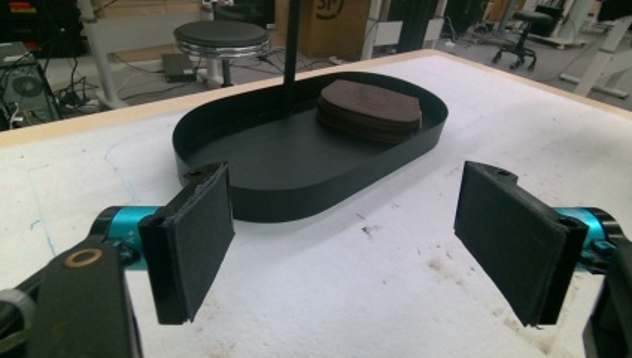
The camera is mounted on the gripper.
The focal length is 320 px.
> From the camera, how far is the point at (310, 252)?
roughly 213 mm
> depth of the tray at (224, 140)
roughly 311 mm
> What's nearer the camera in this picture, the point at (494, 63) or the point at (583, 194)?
the point at (583, 194)
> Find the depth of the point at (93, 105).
roughly 1595 mm
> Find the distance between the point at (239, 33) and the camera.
roughly 1076 mm
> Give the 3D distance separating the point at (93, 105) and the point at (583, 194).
roughly 1916 mm
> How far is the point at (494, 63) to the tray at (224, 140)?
roughly 3338 mm
